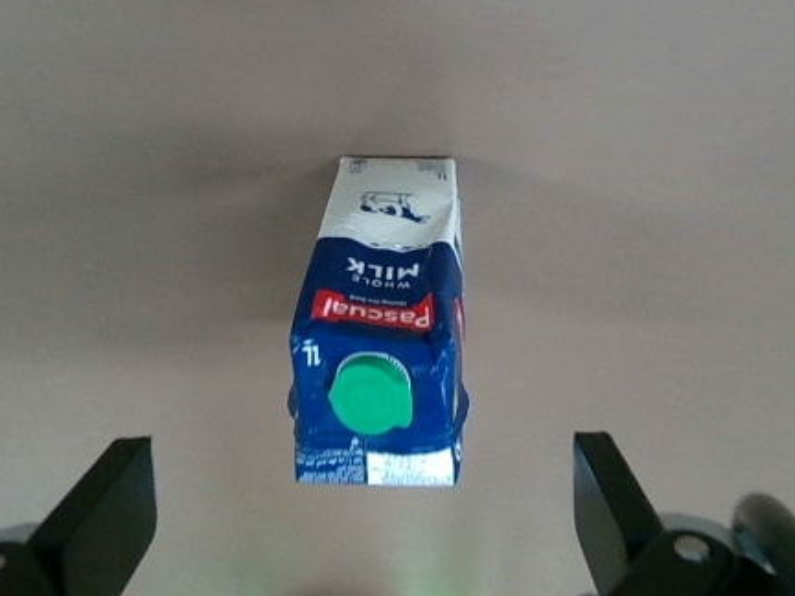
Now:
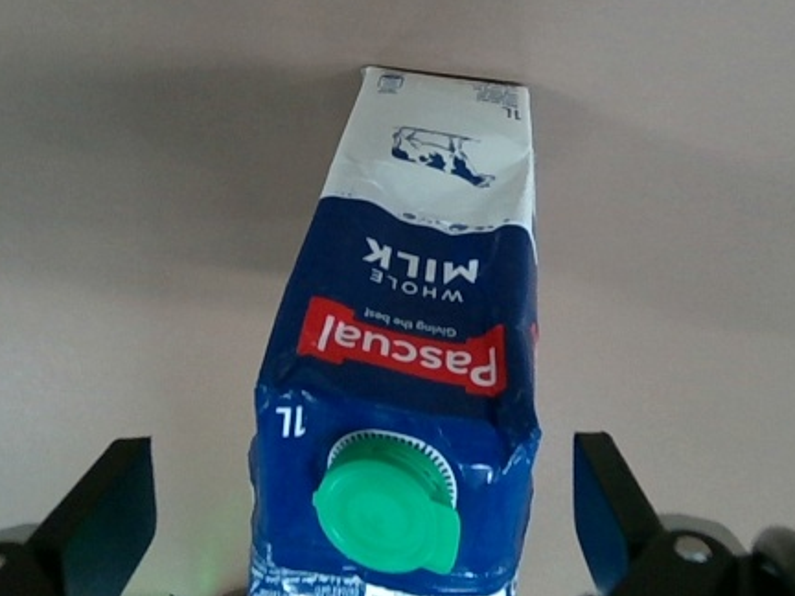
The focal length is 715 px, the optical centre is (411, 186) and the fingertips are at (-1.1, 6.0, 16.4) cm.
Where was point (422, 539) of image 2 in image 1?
[392, 407]
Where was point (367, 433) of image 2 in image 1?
[356, 355]
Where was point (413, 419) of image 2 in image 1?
[381, 344]
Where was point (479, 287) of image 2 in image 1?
[419, 278]
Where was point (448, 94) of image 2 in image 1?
[397, 168]
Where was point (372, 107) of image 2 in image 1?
[346, 182]
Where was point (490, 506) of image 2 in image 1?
[430, 387]
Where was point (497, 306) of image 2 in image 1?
[430, 285]
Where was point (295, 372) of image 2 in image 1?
[311, 327]
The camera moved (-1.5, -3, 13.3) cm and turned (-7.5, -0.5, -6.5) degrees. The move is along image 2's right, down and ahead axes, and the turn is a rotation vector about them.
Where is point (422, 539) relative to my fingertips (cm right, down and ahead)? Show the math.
Same point in image 1: (392, 407)
Lens distortion: small
Without the rotation = (392, 407) rotated by (7.5, 0.5, 6.5) degrees = (380, 305)
Disparity in y = 305 − 539 = -234 px
Pixels from centre = 305 − 186 = 119 px
Depth = (focal length × move down − pixels from centre × move ahead) / disparity = (715 × (-3) − 119 × 13.3) / (-234) = (-2145 − 1582.7) / (-234) = -3727.7 / (-234) = 15.9 cm
Right of the camera = (x − centre x) × depth / focal length = (422 − 411) × 15.9 / 715 = 0.2 cm
Down from the camera = (y − centre y) × depth / focal length = (539 − 186) × 15.9 / 715 = 7.8 cm
From the fingertips = (right, down, depth) − fingertips = (0.2, 7.8, 15.9) − (-1.1, 6.0, 16.4) = (1.3, 1.8, -0.5) cm
Between the fingers? no
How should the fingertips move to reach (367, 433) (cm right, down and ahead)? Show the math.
Same point in image 1: (356, 355)
Lens distortion: small
Without the rotation = (356, 355) rotated by (7.5, 0.5, 6.5) degrees = (350, 252)
Disparity in y = 252 − 433 = -181 px
Pixels from centre = 252 − 186 = 66 px
Depth = (focal length × move down − pixels from centre × move ahead) / disparity = (715 × (-3) − 66 × 13.3) / (-181) = (-2145 − 877.8) / (-181) = -3022.8 / (-181) = 16.7 cm
Right of the camera = (x − centre x) × depth / focal length = (367 − 411) × 16.7 / 715 = -1.0 cm
Down from the camera = (y − centre y) × depth / focal length = (433 − 186) × 16.7 / 715 = 5.8 cm
From the fingertips = (right, down, depth) − fingertips = (-1.0, 5.8, 16.7) − (-1.1, 6.0, 16.4) = (0.1, -0.2, 0.3) cm
Between the fingers? yes
